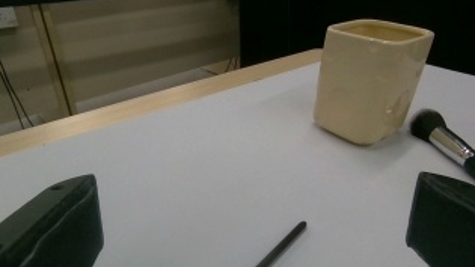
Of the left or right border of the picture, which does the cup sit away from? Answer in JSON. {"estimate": "left"}
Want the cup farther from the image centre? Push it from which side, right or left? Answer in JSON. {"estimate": "left"}
